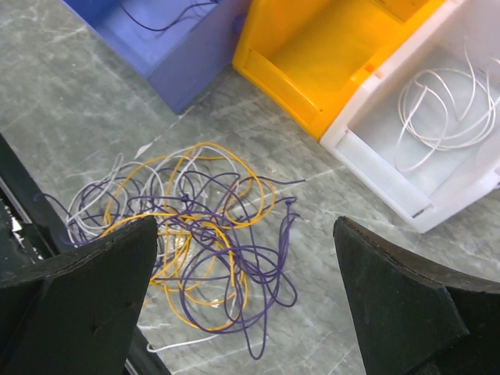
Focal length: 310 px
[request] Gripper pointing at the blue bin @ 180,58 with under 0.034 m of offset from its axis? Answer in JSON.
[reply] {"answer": false}
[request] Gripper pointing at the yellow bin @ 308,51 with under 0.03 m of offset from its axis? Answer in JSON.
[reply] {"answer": false}
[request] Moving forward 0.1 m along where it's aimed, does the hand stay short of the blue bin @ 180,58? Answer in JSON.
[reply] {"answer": true}
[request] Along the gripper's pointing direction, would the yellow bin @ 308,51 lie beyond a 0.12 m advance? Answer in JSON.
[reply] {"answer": true}
